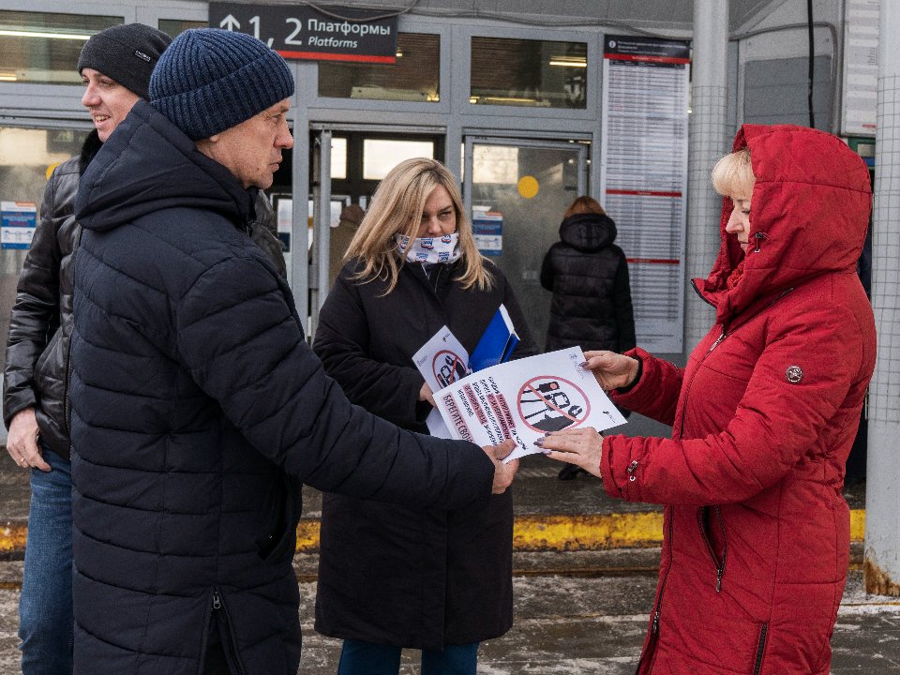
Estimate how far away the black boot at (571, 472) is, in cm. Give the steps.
Edge pixels: (558, 474), (589, 473)
True size ~ 24.1 cm
Size in the image = sqrt((589 - 558)**2 + (474 - 473)**2) = 31 px
Focal length ~ 910 px
Depth = focal length * true size / size in the image = 910 * 24.1 / 31 = 707.5 cm
